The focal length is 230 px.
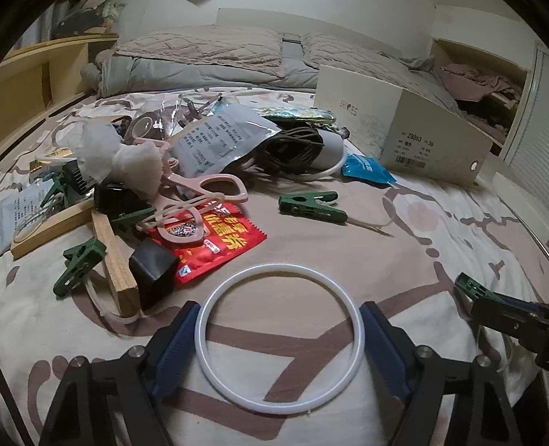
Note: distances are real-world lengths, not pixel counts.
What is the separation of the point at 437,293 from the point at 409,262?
32 mm

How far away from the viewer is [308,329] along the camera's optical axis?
102mm

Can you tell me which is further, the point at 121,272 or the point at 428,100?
the point at 428,100

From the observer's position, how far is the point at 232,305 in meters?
0.109

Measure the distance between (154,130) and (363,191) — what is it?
0.738 ft

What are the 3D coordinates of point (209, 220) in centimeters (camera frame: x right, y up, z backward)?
(-4.5, 0.2, -15.3)

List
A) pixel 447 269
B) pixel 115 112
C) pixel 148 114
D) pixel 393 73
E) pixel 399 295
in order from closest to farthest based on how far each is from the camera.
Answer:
pixel 399 295, pixel 447 269, pixel 148 114, pixel 115 112, pixel 393 73

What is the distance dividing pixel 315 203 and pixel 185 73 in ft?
2.624

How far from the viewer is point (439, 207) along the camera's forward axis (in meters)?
0.222

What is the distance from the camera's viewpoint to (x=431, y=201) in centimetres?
22.8

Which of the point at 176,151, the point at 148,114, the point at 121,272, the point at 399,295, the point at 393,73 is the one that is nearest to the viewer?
the point at 121,272

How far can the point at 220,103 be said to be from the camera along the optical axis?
28.5 centimetres

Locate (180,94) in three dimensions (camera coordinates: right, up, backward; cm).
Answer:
(-23.1, 32.3, -47.0)

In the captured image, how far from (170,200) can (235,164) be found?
0.061 metres

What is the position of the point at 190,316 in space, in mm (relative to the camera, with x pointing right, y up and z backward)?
(-39, -42, -94)

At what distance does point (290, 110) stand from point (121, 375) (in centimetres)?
25.0

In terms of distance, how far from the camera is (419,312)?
4.46 inches

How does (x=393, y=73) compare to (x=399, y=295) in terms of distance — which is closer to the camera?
(x=399, y=295)

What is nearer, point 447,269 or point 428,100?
point 447,269

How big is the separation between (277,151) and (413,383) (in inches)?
7.74

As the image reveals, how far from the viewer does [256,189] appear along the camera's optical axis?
19.4 centimetres

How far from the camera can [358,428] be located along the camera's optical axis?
6.4cm

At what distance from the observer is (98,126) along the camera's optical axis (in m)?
0.126
